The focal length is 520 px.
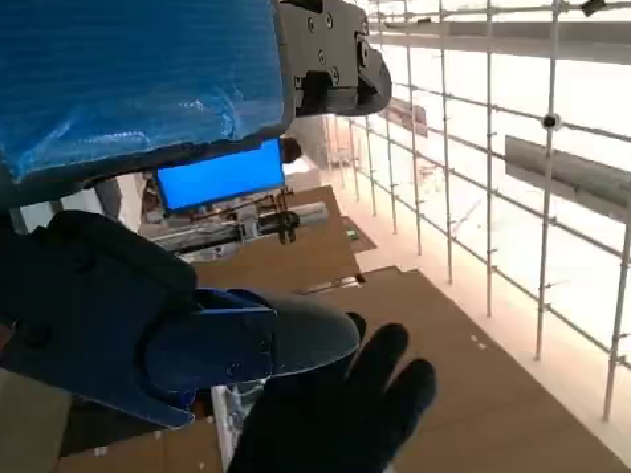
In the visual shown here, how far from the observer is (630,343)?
2870 mm

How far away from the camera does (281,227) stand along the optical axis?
106.10 inches

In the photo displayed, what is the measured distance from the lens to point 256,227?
2647 mm

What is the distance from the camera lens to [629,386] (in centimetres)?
284.4
